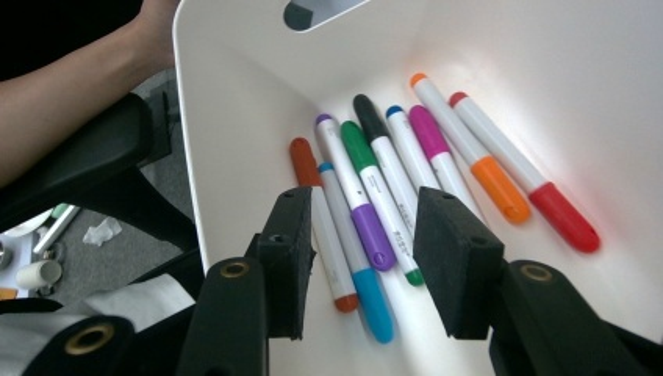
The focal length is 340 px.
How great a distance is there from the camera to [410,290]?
0.746ft

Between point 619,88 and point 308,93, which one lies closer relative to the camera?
point 619,88

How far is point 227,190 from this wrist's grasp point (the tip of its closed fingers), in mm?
65

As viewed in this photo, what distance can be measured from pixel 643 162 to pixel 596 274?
0.075 meters

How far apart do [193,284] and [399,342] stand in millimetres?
265

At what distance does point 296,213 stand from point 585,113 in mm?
185

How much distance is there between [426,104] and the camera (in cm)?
25.8

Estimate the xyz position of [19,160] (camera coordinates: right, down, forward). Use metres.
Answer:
(-0.288, -0.025, 0.312)

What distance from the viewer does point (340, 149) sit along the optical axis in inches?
10.22

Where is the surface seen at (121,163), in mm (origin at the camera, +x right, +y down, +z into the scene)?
(-199, -23, 320)

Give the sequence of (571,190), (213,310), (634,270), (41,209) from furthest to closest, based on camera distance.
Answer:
(41,209)
(571,190)
(634,270)
(213,310)

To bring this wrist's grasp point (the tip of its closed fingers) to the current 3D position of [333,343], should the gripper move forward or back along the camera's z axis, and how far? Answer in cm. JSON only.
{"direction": "forward", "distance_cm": 8.7}

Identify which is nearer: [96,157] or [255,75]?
[255,75]

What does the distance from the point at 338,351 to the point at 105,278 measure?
122.1cm

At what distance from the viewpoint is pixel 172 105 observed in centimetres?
134.3

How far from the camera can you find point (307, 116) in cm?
27.3

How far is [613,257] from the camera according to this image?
0.640ft

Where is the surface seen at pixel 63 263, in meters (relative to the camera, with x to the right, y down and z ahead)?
(-0.959, 0.272, 1.206)

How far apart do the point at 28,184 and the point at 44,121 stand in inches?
2.63

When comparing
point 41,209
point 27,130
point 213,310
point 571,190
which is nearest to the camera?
point 213,310

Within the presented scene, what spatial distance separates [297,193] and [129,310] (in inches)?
14.60

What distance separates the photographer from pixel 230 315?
0.055 metres

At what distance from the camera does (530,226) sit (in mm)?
218

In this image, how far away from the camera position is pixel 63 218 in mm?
1253

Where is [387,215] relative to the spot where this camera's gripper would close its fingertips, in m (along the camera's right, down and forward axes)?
(0.029, 0.012, 0.120)

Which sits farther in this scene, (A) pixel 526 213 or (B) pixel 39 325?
(B) pixel 39 325

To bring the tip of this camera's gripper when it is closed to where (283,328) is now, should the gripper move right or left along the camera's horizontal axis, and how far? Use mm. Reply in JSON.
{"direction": "left", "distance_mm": 20}
